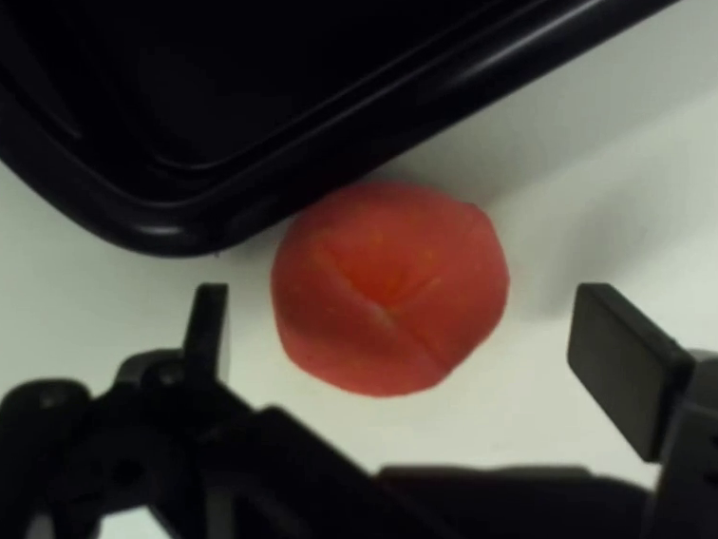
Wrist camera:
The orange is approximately 0.05m in width.
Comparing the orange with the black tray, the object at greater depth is the black tray.
